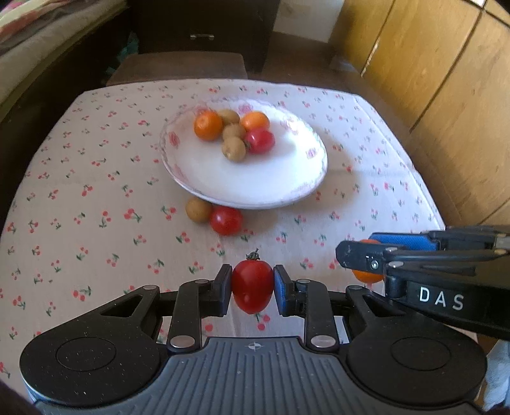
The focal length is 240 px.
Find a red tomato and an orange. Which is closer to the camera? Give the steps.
Red tomato: at (225, 221), depth ≈ 20.5 cm
Orange: at (207, 125), depth ≈ 25.5 cm
Depths: 20.5 < 25.5
Answer: red tomato
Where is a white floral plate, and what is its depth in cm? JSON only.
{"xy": [279, 177], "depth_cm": 26.0}
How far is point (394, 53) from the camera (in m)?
0.671
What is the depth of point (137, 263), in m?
0.188
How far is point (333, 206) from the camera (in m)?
0.261
